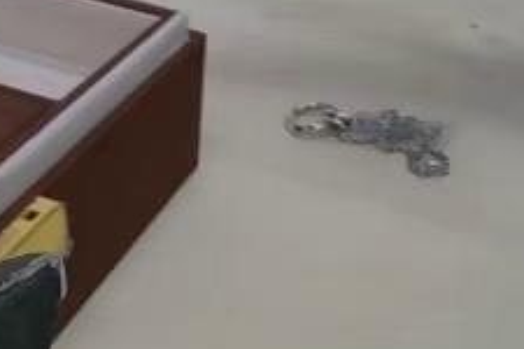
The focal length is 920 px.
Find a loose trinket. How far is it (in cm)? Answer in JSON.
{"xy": [364, 131], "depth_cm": 33.0}
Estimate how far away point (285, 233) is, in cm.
28.6
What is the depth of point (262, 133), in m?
0.33
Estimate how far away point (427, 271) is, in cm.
27.7
